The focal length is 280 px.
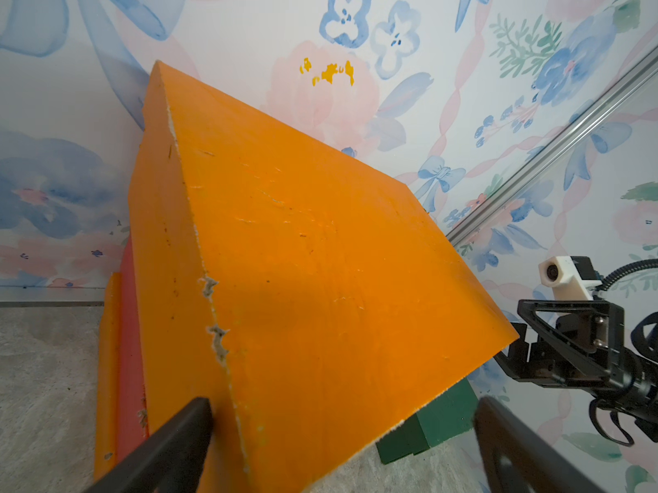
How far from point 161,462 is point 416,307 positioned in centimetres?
16.8

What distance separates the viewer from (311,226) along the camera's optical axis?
18.0 cm

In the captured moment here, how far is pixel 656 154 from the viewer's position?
0.487 m

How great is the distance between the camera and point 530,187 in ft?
2.103

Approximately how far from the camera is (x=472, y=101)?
1.440ft

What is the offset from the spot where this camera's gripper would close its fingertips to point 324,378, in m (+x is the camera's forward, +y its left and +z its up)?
(0.020, 0.008, 0.001)

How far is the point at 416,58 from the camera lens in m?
0.355

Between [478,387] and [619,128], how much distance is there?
24.89 inches

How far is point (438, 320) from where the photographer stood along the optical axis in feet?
0.690

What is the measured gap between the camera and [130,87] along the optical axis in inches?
11.06

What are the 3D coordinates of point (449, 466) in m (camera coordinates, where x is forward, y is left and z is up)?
(0.598, -0.274, -0.465)

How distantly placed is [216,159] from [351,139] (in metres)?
0.285

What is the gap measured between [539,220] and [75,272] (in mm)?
882

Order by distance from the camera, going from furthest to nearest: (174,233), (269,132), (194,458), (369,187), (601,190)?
(601,190), (369,187), (269,132), (174,233), (194,458)

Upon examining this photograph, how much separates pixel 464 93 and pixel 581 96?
299mm

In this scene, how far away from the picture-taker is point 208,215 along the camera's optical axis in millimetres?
136

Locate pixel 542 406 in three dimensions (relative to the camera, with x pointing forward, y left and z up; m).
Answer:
(0.591, -0.485, -0.342)

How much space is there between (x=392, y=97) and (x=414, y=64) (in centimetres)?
4.5

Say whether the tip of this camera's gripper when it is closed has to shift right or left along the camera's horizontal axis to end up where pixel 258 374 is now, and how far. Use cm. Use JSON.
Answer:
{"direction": "left", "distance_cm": 3.1}

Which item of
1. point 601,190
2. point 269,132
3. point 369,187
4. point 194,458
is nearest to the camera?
point 194,458

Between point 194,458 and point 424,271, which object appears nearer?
point 194,458

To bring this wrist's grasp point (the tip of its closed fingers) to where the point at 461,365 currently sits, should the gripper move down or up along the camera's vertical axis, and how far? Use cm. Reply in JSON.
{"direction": "down", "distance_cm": 2.8}

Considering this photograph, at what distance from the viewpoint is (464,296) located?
277 mm

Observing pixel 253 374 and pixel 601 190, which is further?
pixel 601 190

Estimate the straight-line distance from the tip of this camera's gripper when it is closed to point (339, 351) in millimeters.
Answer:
35

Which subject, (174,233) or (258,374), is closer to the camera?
(258,374)

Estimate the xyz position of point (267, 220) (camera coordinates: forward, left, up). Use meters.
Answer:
(0.159, 0.034, 0.013)
